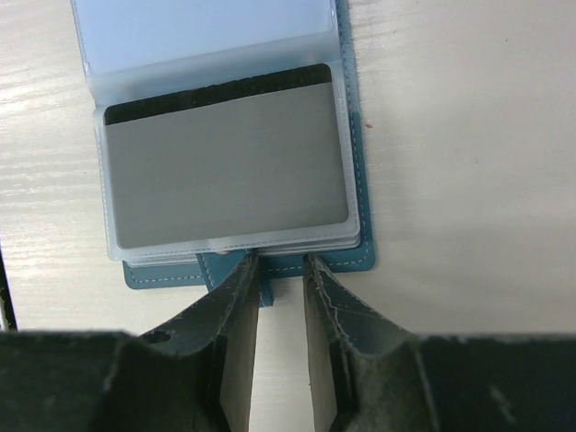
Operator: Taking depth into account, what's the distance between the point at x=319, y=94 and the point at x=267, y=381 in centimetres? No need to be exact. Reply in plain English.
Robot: About 12cm.
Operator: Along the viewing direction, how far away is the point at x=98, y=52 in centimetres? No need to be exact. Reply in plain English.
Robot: Approximately 15cm.
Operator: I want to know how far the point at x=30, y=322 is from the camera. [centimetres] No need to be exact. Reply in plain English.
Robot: Close to 19cm.
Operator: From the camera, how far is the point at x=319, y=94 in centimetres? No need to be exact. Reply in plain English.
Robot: Depth: 13cm.
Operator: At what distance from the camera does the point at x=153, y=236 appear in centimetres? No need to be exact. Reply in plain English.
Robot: 15cm from the camera.
